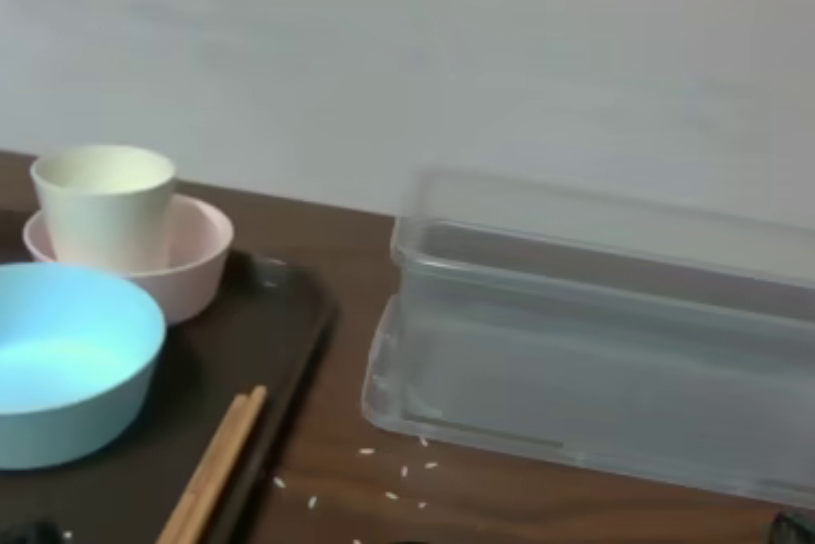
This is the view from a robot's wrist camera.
Suppose the black tray at pixel <246, 345> moved straight down the image without any sideways drift. Would it end up in the left half of the frame? yes
If a hand at the photo's centre reaches for the black tray at pixel <246, 345>, does it go right or left? left
